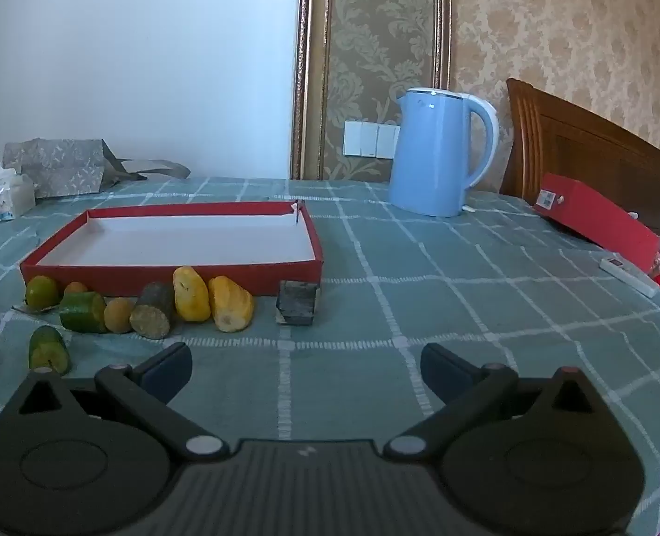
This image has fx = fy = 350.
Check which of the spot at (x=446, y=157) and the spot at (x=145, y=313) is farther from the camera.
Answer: The spot at (x=446, y=157) is further.
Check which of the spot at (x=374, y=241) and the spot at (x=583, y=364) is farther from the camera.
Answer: The spot at (x=374, y=241) is further.
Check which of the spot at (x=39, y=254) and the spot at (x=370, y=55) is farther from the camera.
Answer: The spot at (x=370, y=55) is further.
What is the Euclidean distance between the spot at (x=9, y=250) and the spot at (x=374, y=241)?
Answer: Straight line: 53.4 cm.
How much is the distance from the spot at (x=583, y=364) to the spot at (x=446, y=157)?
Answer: Close to 43.6 cm.
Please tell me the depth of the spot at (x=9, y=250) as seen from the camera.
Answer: Looks like 34.1 cm.
